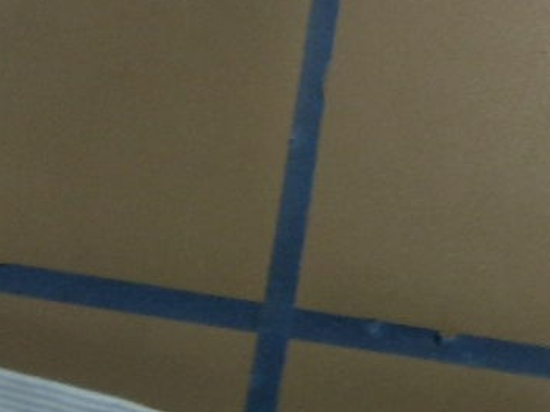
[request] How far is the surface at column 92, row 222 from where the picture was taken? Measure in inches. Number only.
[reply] 9.3
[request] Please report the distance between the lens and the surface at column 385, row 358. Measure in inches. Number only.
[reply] 8.6
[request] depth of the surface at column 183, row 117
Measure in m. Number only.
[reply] 0.243
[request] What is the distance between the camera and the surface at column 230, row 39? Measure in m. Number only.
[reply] 0.249
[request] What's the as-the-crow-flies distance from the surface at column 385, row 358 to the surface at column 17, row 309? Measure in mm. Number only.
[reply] 114
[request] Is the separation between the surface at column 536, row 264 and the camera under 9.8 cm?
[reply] no
